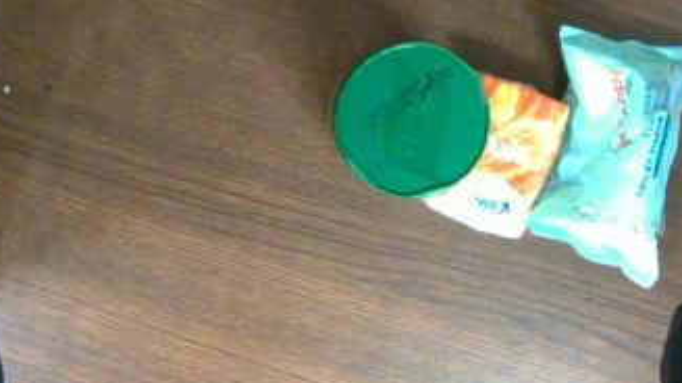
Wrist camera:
Question: Estimate depth: the teal tissue packet at (633, 78).
(A) 6 in
(B) 13 in
Answer: (B) 13 in

Question: How far is the green-lidded jar at (410, 105) to the teal tissue packet at (633, 78)?
(A) 8 in
(B) 5 in
Answer: (B) 5 in

Question: Width of the green-lidded jar greater than 1 in?
(A) No
(B) Yes
Answer: (B) Yes

